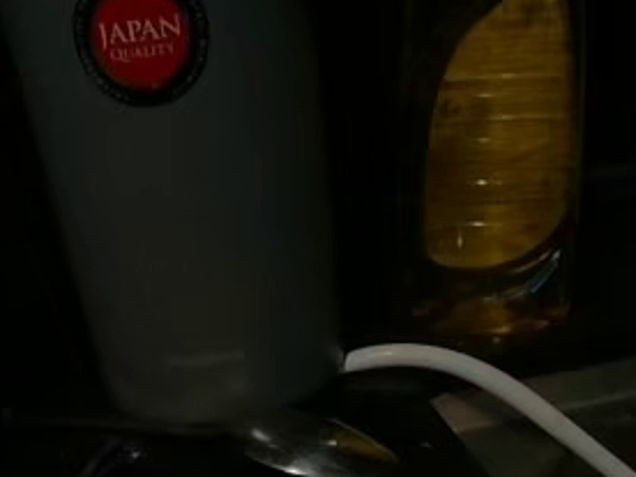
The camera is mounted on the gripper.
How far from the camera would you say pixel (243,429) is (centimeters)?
36.7

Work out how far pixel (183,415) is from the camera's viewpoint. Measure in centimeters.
37.7

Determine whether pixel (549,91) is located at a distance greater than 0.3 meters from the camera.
yes

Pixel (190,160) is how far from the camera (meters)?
0.342

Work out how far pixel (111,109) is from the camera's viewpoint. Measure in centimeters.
33.4

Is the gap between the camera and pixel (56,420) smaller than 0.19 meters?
no

